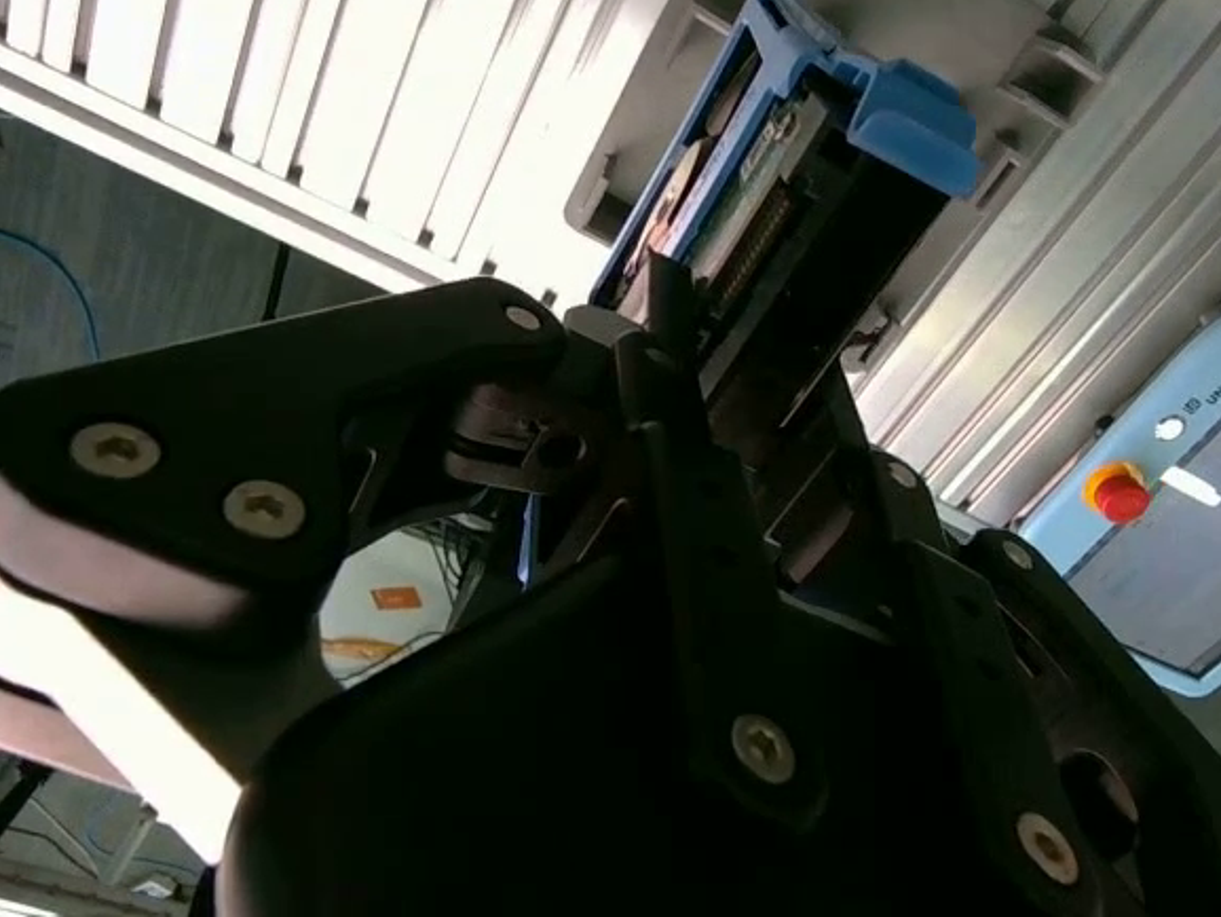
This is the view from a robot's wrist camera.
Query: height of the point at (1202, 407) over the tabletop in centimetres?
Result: 3.9 cm
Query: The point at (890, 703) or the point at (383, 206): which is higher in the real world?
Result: the point at (890, 703)
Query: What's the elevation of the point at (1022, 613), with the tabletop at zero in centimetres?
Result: 38.0 cm
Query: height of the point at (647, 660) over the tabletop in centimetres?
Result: 40.9 cm
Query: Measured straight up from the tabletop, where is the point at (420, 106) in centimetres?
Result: 0.0 cm
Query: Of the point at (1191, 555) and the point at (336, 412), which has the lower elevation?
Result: the point at (1191, 555)
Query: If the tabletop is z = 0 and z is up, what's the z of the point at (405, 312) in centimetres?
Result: 37.2 cm
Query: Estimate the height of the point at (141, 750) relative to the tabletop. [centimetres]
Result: 42.1 cm
